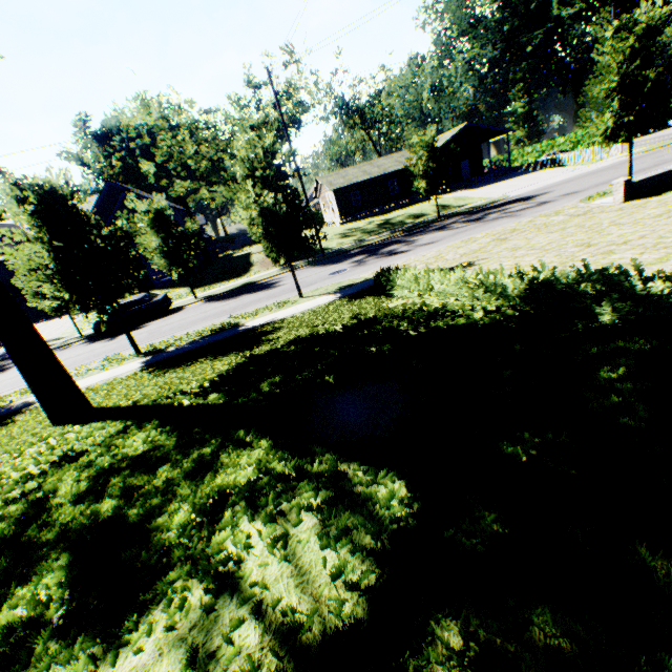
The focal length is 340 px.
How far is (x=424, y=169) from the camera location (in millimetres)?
23922

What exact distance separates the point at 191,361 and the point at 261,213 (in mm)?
5905

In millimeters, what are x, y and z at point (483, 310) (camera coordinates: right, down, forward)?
(2322, -405, 5289)

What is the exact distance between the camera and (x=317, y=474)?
2844mm

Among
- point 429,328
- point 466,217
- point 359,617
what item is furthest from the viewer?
point 466,217

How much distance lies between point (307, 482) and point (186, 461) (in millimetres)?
1757

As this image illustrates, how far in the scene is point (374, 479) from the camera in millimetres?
2547

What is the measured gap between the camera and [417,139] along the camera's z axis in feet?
79.0

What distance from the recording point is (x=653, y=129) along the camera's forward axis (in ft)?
151

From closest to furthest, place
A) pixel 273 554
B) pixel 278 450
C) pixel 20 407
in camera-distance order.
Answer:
1. pixel 273 554
2. pixel 278 450
3. pixel 20 407

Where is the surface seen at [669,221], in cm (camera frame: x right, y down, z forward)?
(843, -291, 849)

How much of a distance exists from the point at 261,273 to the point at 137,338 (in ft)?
37.5

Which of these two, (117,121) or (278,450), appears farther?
(117,121)

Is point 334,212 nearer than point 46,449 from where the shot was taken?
No

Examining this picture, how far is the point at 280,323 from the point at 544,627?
416 inches

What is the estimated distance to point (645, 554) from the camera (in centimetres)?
157

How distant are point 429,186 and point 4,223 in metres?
46.6

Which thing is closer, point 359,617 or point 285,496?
point 359,617

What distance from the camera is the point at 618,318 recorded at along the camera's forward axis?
3.60m

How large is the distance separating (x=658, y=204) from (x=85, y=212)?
19.8m

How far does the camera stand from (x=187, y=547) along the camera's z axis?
8.22ft

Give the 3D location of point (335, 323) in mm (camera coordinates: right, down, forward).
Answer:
(-13, -307, 8531)

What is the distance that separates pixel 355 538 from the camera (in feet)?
7.20
